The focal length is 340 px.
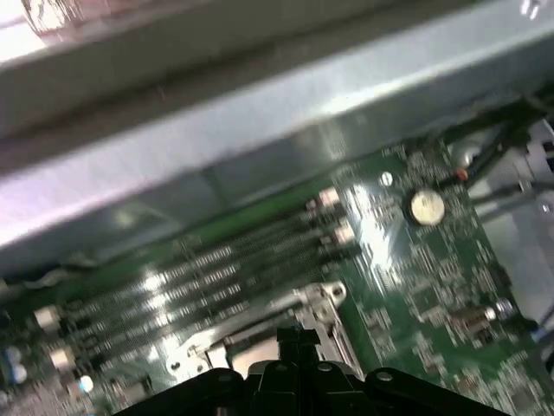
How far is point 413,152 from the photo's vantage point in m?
0.205

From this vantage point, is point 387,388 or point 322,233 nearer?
point 387,388

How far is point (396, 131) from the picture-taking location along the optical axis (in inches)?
6.63

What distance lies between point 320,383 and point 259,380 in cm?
2.0

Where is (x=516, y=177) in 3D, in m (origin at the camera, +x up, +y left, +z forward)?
(0.023, -0.160, 0.227)

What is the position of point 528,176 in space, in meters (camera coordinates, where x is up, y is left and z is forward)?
(0.024, -0.169, 0.227)

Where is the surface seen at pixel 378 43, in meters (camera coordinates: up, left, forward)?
(0.022, -0.013, 0.043)

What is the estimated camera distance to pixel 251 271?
0.616ft

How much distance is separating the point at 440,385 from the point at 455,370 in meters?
0.013

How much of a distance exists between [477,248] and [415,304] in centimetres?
5.1

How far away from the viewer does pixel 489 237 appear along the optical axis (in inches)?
8.65

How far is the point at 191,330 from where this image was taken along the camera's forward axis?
18.3 centimetres

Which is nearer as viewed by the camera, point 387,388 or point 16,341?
point 387,388

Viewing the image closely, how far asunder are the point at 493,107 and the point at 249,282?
0.198 meters

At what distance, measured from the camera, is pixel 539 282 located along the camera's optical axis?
22.0cm

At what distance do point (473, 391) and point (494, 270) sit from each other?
0.231 feet

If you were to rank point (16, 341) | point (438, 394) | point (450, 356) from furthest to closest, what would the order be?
point (450, 356) → point (16, 341) → point (438, 394)

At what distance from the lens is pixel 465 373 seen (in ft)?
0.642

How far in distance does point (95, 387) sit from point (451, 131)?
25.9 centimetres

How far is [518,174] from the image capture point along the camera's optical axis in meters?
0.227

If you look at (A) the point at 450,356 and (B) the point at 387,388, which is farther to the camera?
(A) the point at 450,356

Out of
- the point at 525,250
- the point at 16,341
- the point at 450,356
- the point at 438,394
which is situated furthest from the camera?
the point at 525,250

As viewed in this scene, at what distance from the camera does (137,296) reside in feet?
0.594
